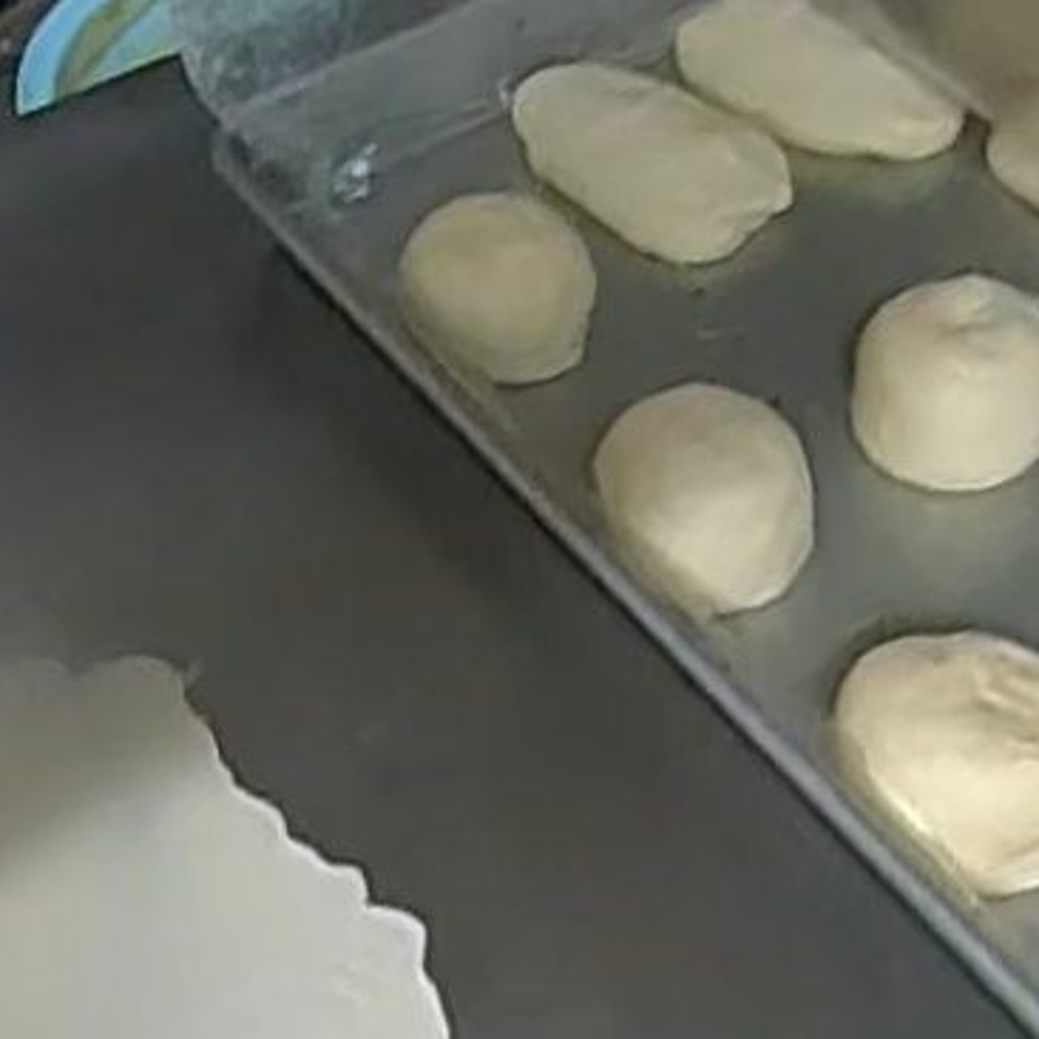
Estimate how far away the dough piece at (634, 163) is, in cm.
72.4
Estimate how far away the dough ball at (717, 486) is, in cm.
59.5
